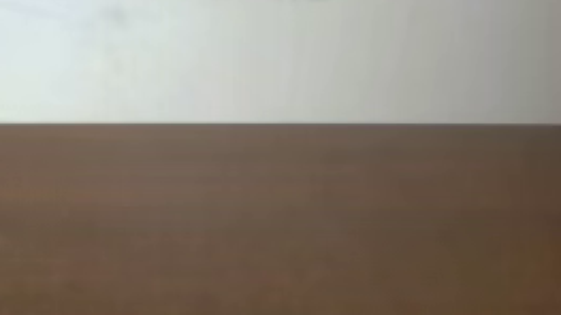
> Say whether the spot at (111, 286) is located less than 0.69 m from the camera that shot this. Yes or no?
yes
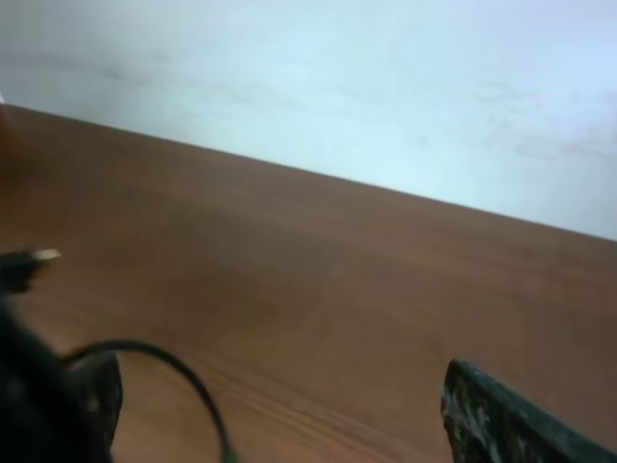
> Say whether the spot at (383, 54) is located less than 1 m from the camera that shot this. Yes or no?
yes
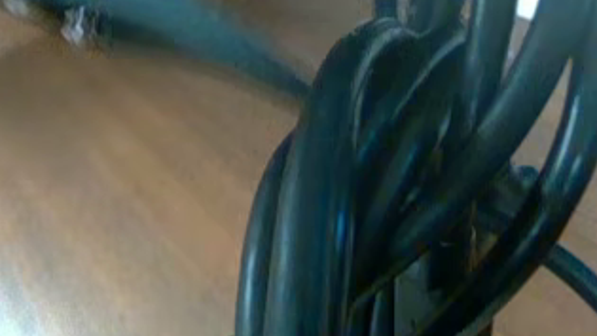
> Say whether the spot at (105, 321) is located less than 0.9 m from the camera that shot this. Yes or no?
yes
